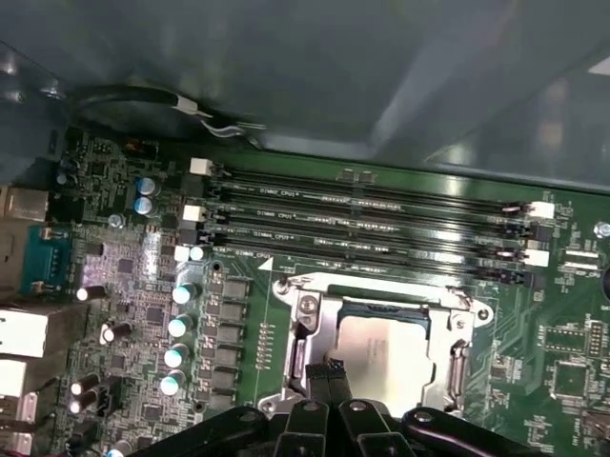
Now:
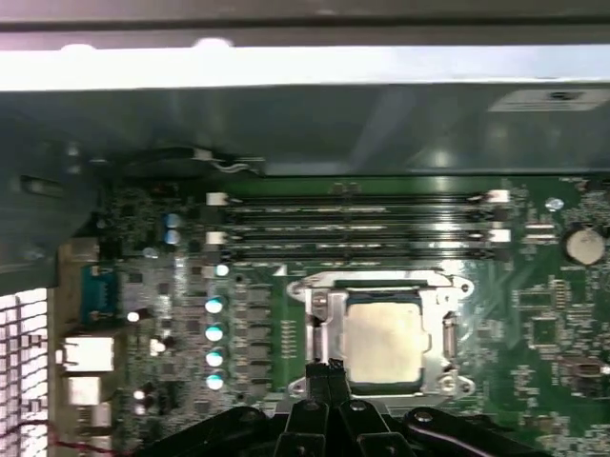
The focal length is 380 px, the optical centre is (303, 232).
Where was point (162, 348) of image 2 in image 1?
[113, 337]
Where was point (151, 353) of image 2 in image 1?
[100, 341]
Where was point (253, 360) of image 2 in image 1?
[218, 365]
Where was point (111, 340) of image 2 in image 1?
[45, 319]
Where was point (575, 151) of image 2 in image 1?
out of view
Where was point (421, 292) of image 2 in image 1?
[431, 313]
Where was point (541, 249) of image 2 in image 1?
[580, 282]
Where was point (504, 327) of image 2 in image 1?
[523, 368]
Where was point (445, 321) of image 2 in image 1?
[455, 351]
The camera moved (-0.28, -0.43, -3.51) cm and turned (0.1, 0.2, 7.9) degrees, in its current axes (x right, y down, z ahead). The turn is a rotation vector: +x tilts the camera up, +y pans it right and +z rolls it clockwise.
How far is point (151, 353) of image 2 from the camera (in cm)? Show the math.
Same point in image 1: (100, 341)
Lens distortion: small
Corrected for the turn = (100, 341) rotated by (-0.1, -0.2, -7.9) degrees = (115, 369)
Parallax in x = 115 - 151 = -36 px
Pixels from centre = 115 - 303 = -188 px
Depth = (focal length * move right - pixels from centre * move ahead) / parallax = (380 * (-0.28) - (-188) * (-3.51)) / (-36) = (-106.4 - 659.88) / (-36) = -766.28 / (-36) = 21.3 cm
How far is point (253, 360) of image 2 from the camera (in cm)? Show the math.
Same point in image 1: (218, 365)
Lens distortion: small
Corrected for the turn = (218, 365) rotated by (-0.1, -0.2, -7.9) degrees = (236, 376)
Parallax in x = 236 - 253 = -17 px
Pixels from centre = 236 - 303 = -67 px
Depth = (focal length * move right - pixels from centre * move ahead) / parallax = (380 * (-0.28) - (-67) * (-3.51)) / (-17) = (-106.4 - 235.17) / (-17) = -341.57 / (-17) = 20.1 cm
